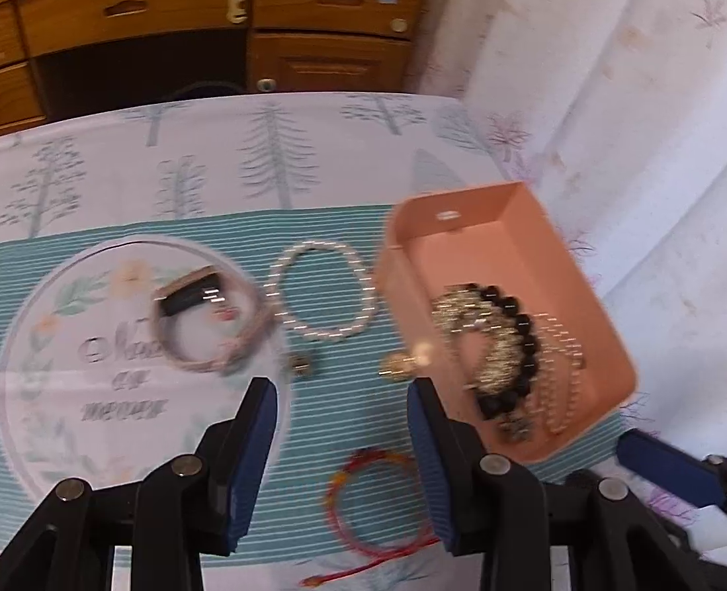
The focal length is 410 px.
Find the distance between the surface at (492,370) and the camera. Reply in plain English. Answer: The distance between the camera and the surface at (492,370) comes out to 25.1 cm.
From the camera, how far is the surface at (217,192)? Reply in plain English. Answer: From where the picture was taken, the surface at (217,192) is about 29.2 cm away.
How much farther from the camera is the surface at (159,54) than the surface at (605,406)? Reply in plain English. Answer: Seen from the camera, the surface at (159,54) lies further off than the surface at (605,406) by about 41.6 cm.
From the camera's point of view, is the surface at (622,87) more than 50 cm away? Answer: No
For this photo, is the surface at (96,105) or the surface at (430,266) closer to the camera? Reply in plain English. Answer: From the camera's viewpoint, the closer of the surface at (96,105) and the surface at (430,266) is the surface at (430,266).
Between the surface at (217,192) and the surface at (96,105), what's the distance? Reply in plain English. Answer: A string stretched from the surface at (217,192) to the surface at (96,105) would measure 72.2 cm.
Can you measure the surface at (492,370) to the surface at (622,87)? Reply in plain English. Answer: The 3D distance between the surface at (492,370) and the surface at (622,87) comes to 33.7 cm.
